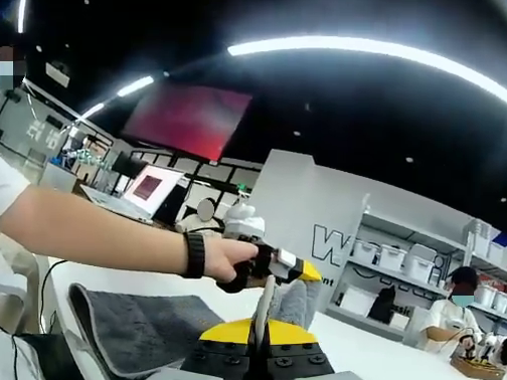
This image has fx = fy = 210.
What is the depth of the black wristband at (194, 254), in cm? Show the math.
True size ≈ 6.2 cm
Edges: (193, 278), (195, 234)
Size in pixels = √((195 - 193)² + (278 - 234)²) = 44 px
Depth = focal length × true size / size in pixels = 210 × 6.2 / 44 = 29.6 cm
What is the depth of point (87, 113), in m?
4.177
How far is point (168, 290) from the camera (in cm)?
51.6
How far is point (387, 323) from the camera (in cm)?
189.5
